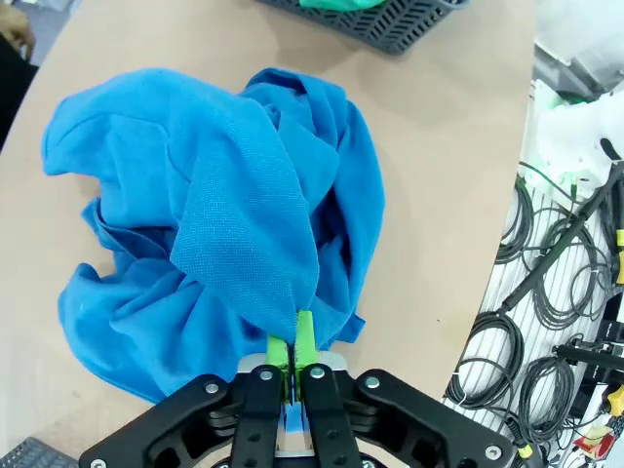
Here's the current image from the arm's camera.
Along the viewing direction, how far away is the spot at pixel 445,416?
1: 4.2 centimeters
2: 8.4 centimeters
2

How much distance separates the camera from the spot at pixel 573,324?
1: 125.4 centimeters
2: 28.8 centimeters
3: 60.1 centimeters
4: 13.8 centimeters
3

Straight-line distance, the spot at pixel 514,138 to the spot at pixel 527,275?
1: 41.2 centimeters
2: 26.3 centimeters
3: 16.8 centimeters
2

